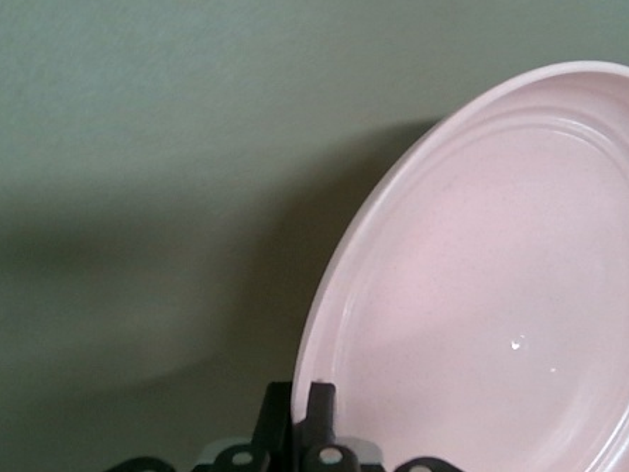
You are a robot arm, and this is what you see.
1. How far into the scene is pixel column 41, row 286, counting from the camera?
around 18.5cm
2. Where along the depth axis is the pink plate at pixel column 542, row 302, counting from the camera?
around 19.1cm
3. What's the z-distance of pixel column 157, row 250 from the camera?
around 19.6cm
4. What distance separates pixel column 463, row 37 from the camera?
around 22.7cm
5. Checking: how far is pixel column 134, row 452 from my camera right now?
around 20.6cm
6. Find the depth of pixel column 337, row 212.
around 21.9cm
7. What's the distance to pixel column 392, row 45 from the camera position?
around 21.6cm
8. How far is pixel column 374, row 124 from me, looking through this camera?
around 21.9cm
